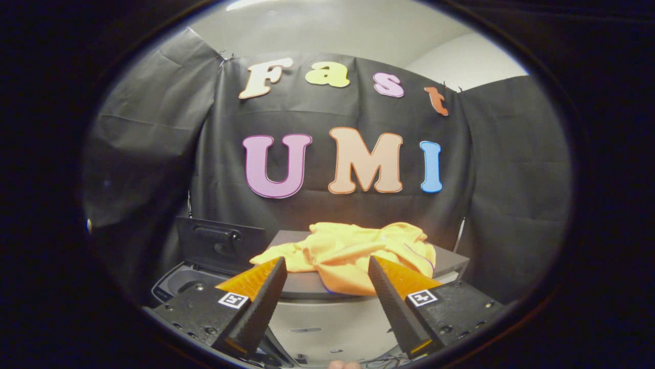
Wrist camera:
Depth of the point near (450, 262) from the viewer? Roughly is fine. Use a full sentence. Along the camera's viewing axis, the point near (450, 262) is 222 millimeters out.
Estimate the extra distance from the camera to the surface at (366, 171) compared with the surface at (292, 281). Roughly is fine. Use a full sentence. The difference in camera distance, the surface at (366, 171) minus the surface at (292, 281), is 472 millimeters.
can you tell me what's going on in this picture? a fisheye view shows a two-fingered gripper facing a crumpled piece of yellow-orange fabric, with colourful letters on a dark backdrop behind it.
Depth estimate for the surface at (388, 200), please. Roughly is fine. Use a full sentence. The estimated depth of the surface at (388, 200) from the camera is 687 millimeters.
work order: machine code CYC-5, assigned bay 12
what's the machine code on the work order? the machine code is CYC-5.
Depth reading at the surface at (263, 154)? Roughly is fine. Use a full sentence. The surface at (263, 154) lies at roughly 640 millimeters from the camera.
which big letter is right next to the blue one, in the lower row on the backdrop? the big tan m is right next to the blue letter.
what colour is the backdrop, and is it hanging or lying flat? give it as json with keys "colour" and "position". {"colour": "black", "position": "hanging"}
